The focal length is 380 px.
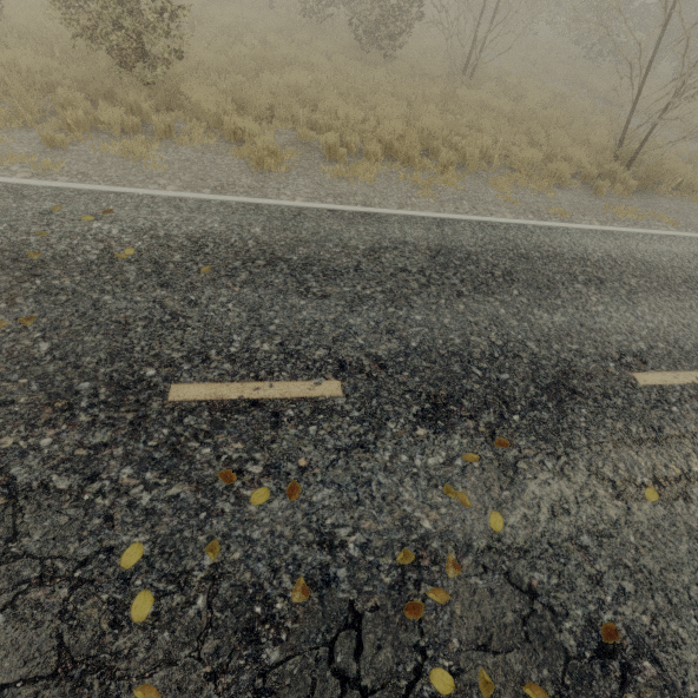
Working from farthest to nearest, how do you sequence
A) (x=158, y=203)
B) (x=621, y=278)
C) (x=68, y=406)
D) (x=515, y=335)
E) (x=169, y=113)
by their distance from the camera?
1. (x=169, y=113)
2. (x=621, y=278)
3. (x=158, y=203)
4. (x=515, y=335)
5. (x=68, y=406)

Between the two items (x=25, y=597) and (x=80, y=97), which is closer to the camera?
(x=25, y=597)

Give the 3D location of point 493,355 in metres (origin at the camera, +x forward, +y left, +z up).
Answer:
(4.21, -1.63, -0.07)

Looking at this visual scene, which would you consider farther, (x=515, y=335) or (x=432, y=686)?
(x=515, y=335)

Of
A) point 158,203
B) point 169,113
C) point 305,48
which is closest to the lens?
point 158,203

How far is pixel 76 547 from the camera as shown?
2.49 m

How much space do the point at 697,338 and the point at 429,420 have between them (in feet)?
14.2

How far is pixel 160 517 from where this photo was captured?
8.79 ft

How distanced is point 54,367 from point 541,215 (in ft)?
26.6

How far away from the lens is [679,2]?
745 cm

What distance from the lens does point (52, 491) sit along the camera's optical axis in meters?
2.69

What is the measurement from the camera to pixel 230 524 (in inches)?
107

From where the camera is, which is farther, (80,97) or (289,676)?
(80,97)

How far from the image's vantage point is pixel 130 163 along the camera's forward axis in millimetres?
6285

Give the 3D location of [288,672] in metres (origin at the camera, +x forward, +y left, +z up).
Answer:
(2.26, 0.35, -1.91)

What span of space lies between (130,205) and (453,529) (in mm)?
5532

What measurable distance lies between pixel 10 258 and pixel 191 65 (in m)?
8.27

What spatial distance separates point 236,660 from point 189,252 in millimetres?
4044

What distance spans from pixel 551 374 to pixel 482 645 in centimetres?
272

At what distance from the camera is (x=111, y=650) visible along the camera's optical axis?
222 cm

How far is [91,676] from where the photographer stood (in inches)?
84.2

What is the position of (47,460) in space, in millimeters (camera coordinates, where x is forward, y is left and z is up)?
(2807, 2186, -808)

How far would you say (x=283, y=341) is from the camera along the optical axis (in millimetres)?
3887
